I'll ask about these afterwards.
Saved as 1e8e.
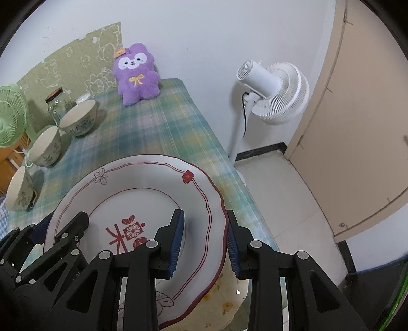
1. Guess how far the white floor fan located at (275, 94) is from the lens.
488 millimetres.
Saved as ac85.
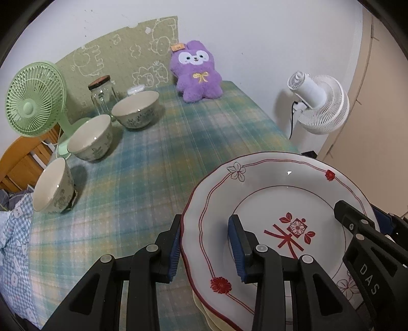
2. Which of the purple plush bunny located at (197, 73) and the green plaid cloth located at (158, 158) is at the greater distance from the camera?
The purple plush bunny.
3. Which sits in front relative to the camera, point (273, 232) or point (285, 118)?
Point (273, 232).
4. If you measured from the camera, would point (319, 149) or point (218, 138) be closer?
Point (218, 138).
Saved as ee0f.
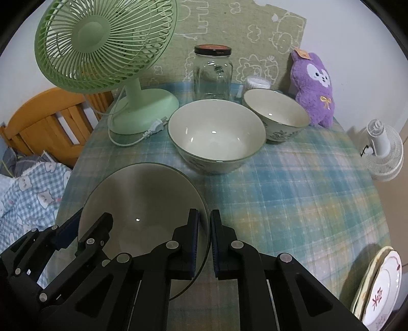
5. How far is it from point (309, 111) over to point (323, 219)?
266 millimetres.
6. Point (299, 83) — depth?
295 millimetres.
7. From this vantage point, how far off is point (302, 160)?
252 millimetres.
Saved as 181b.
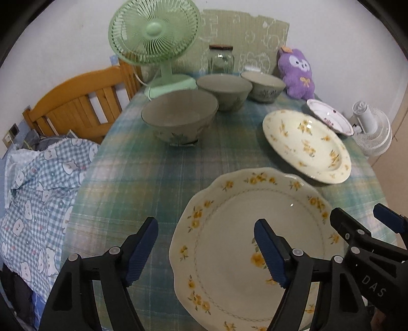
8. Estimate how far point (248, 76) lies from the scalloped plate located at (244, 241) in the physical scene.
420 millimetres.
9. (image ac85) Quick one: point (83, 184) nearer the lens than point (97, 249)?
No.
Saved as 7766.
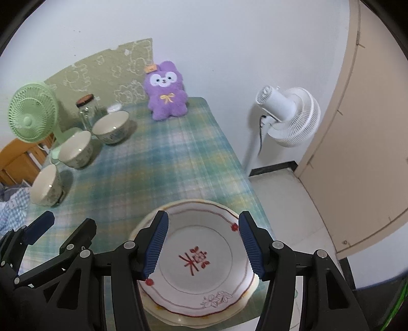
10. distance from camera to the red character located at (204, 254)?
223 millimetres.
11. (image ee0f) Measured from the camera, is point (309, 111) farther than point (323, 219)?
Yes.
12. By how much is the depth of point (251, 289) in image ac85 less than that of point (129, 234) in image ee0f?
62 millimetres.
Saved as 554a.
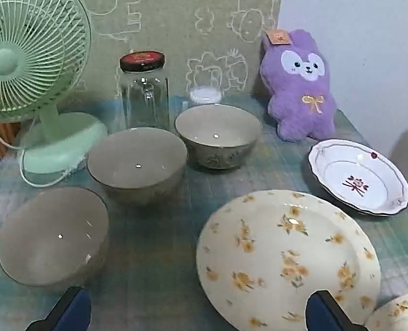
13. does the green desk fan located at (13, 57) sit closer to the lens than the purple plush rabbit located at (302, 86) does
Yes.
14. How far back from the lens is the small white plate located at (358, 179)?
449 millimetres.
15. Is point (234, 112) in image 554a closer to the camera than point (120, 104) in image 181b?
Yes.
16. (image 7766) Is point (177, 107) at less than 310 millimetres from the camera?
No.
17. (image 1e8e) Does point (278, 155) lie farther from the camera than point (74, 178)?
Yes.
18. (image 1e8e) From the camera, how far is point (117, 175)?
154 millimetres.
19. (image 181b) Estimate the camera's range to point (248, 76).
366 millimetres.
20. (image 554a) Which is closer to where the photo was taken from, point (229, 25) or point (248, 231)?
Point (248, 231).
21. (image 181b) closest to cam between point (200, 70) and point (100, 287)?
Point (100, 287).
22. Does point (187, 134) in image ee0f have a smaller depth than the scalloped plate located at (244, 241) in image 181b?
No.
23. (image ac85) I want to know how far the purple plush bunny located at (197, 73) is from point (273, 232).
426 millimetres.
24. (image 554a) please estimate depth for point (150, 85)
455 millimetres.
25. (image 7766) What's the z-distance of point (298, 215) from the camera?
1034 millimetres.
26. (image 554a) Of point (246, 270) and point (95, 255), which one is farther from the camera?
Point (246, 270).
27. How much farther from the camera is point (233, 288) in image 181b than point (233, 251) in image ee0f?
66 millimetres.
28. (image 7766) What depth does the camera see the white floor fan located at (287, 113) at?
538 millimetres.
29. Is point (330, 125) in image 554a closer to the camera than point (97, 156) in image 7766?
No.
